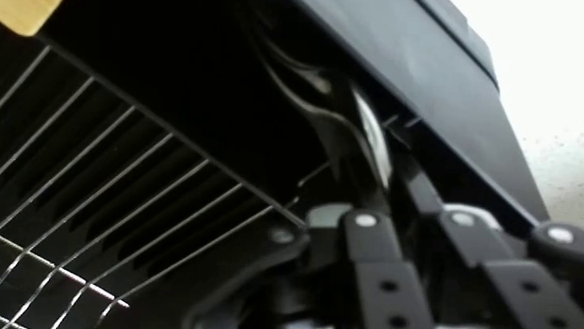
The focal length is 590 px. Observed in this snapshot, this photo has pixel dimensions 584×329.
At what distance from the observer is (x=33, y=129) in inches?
12.66

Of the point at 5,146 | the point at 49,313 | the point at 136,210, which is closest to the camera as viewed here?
the point at 5,146

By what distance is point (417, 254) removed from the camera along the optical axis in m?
0.140

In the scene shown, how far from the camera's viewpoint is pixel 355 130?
16.3 cm

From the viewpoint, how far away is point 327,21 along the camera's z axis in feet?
0.500

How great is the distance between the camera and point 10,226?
37.8 cm

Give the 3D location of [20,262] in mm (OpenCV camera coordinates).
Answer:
(-187, 67, 401)

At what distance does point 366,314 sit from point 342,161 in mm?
78

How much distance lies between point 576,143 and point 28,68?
362 millimetres

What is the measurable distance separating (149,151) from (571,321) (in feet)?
0.877

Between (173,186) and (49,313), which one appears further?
(49,313)

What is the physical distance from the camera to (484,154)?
197 millimetres

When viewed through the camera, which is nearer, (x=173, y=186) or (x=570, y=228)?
(x=570, y=228)

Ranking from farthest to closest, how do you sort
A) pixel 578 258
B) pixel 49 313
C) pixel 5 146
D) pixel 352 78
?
1. pixel 49 313
2. pixel 5 146
3. pixel 352 78
4. pixel 578 258

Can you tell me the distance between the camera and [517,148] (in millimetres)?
241

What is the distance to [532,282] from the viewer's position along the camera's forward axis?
101mm

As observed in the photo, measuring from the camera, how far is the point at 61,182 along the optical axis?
13.79 inches

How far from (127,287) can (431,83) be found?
30.0 centimetres

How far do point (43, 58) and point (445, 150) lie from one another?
208mm

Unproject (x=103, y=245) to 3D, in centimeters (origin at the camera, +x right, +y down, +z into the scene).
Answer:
(-12.5, 5.3, 38.9)

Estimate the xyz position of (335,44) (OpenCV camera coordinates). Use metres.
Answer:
(0.011, -0.032, 0.155)

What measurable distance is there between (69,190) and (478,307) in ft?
0.986

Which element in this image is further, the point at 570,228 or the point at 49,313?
the point at 49,313
